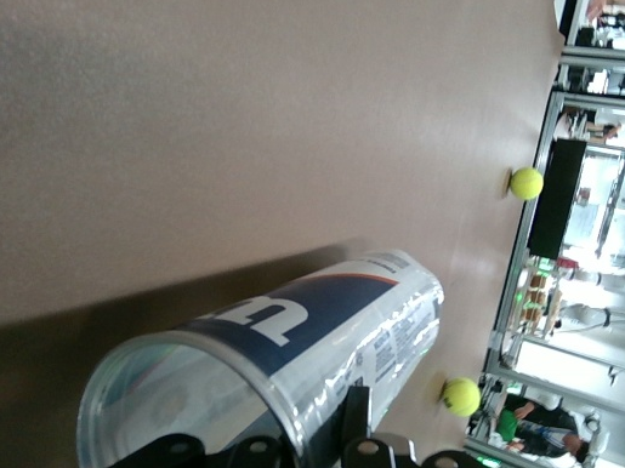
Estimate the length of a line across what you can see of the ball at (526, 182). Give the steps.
Real size: about 6.6 cm
Edge pixels: (526, 167), (526, 199)
Size in pixels = 199 - 167 = 32 px
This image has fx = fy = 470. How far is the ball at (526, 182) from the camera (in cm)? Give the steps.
Depth = focal length * real size / size in pixels = 470 * 6.6 / 32 = 96.9 cm
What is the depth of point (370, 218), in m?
0.337
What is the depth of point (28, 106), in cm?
11.5
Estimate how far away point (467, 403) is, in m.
0.828
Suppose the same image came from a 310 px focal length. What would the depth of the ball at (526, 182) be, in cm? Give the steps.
Depth = focal length * real size / size in pixels = 310 * 6.6 / 32 = 63.9 cm
